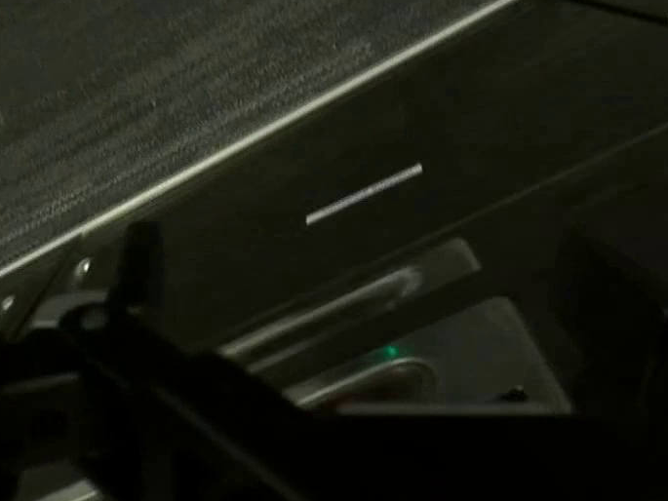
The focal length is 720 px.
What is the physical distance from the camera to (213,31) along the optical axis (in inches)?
36.76

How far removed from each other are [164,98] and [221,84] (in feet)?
0.27

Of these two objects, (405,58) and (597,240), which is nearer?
(597,240)

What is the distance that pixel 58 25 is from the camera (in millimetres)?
914

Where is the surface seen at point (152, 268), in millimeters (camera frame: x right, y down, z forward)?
(-34, 3, 132)

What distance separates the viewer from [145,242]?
0.14m

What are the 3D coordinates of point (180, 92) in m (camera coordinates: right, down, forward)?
(-0.211, -0.219, 0.962)

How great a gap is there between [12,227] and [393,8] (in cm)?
63.3

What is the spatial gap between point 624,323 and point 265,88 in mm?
871

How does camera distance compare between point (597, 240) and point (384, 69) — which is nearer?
point (597, 240)

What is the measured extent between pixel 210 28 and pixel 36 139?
29.8 centimetres

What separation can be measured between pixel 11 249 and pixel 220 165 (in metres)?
0.38

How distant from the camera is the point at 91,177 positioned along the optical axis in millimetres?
1002

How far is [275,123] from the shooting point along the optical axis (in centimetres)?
97.2

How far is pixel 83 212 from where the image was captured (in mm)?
1023

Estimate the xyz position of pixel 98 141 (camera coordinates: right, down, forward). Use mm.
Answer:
(-335, -155, 982)

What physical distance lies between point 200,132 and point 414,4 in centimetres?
33.3

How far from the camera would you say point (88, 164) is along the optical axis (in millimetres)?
994

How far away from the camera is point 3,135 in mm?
968

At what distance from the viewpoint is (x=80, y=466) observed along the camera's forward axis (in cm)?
11.3
